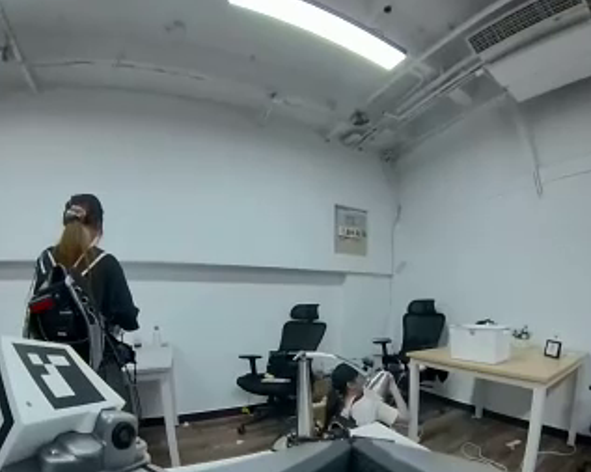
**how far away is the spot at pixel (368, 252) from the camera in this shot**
About 3.21m

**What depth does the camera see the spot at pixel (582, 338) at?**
About 1.27m

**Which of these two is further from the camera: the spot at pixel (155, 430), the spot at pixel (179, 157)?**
The spot at pixel (179, 157)

